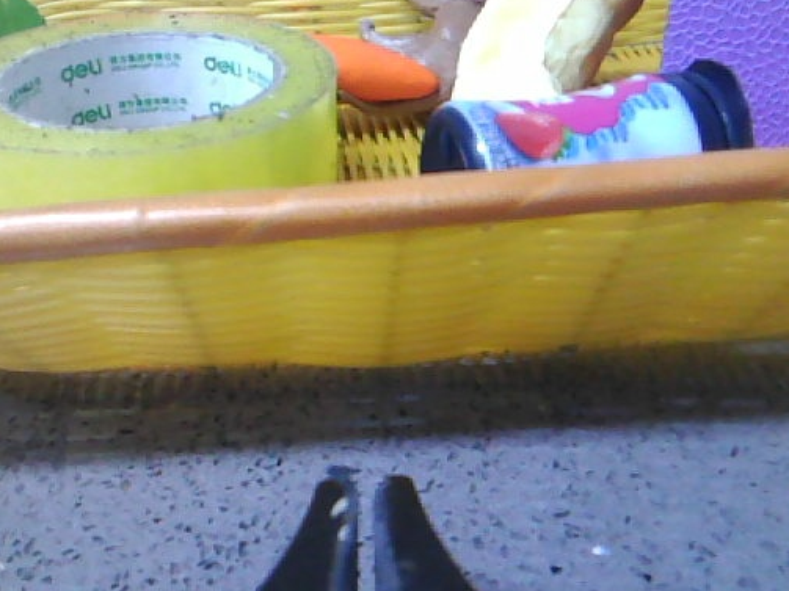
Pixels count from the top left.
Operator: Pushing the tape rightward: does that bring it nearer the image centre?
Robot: yes
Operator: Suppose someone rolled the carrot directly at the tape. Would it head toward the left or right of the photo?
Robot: left
